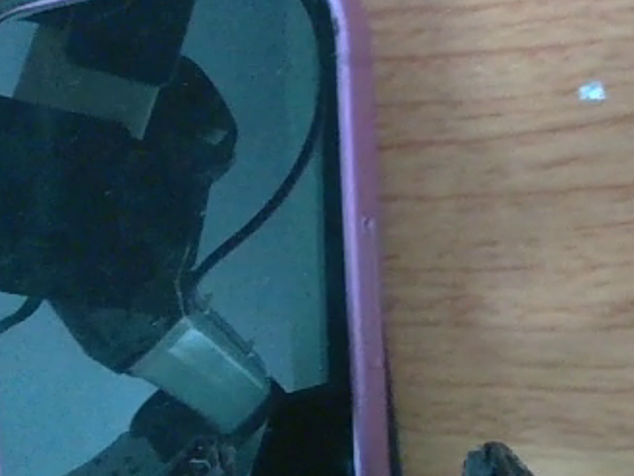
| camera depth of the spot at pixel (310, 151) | 95 mm |
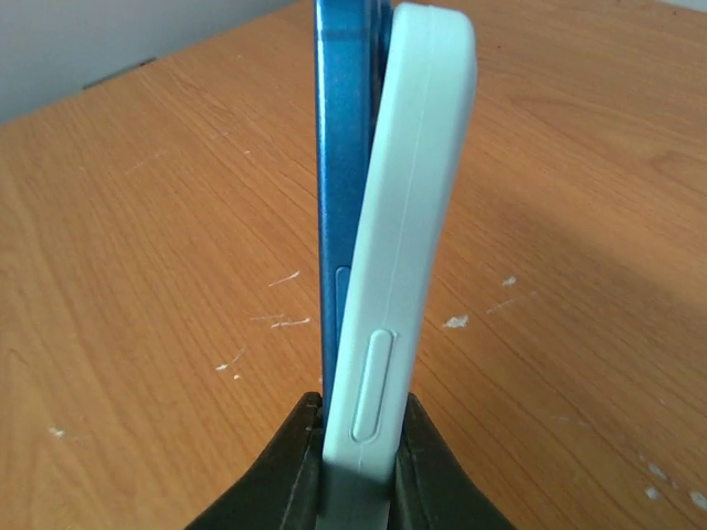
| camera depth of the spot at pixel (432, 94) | 57 mm |
